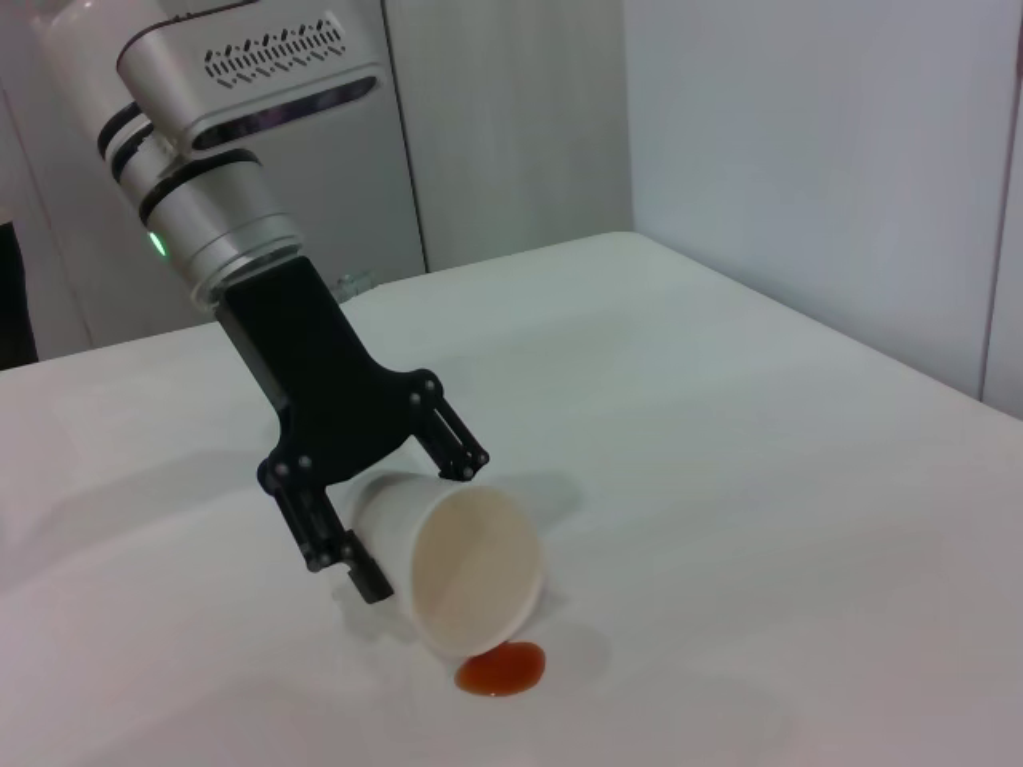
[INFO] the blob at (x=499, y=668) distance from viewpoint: 41.8 cm
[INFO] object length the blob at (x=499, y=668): 3.7 cm
